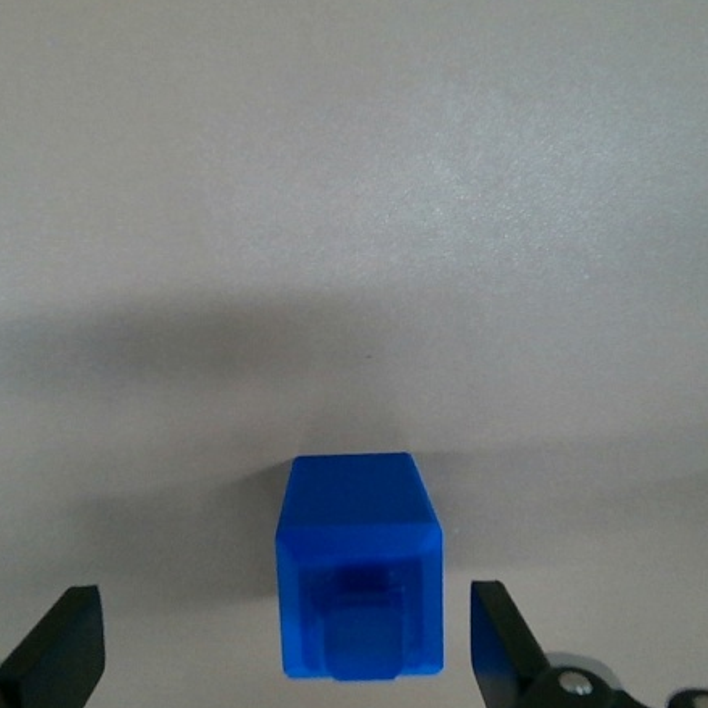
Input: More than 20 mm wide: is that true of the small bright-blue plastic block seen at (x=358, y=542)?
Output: yes
